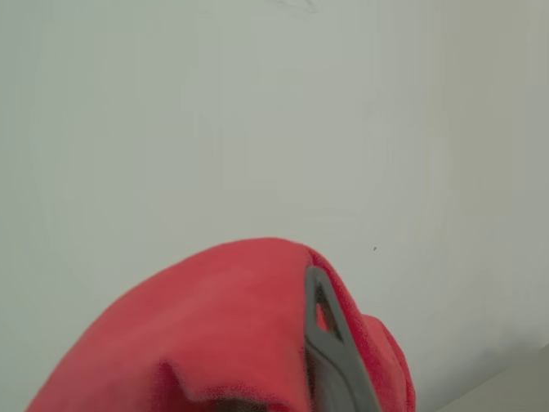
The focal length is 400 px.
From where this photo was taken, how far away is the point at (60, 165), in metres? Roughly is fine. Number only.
0.33
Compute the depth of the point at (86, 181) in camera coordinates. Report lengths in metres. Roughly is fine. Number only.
0.34
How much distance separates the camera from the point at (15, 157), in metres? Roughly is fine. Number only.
0.32
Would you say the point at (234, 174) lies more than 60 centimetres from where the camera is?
no
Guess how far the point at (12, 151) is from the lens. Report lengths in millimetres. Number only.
316
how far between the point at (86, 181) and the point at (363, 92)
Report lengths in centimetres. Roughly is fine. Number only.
30
